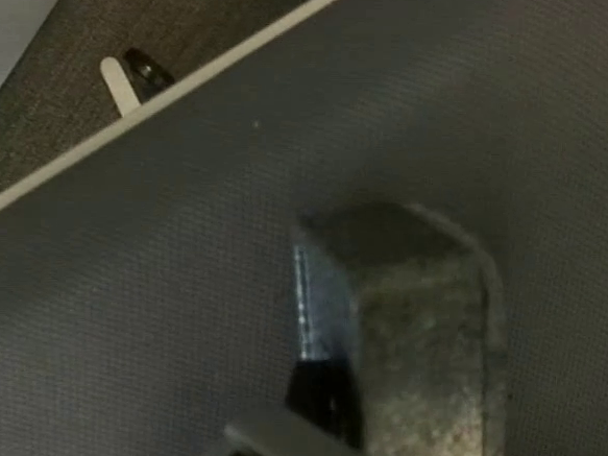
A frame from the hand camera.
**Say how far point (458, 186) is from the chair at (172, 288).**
7.1 centimetres

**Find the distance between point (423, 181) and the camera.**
18.1 centimetres

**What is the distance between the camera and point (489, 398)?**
14.4 centimetres

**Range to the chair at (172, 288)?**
18.1 centimetres

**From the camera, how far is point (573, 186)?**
18.6 centimetres

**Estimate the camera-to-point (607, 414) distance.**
19.9 centimetres

